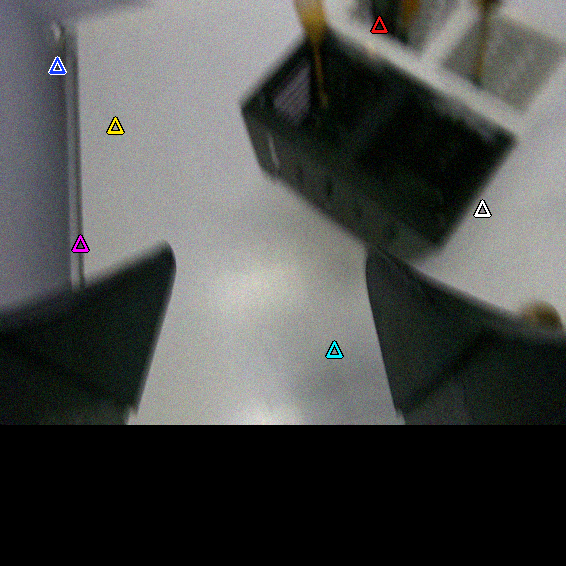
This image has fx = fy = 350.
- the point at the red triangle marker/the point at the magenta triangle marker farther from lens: point at the magenta triangle marker
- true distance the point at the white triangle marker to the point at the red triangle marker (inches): 8.6
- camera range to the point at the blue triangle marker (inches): 19.7
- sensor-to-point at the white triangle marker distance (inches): 14.7
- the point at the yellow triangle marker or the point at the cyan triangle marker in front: point at the cyan triangle marker
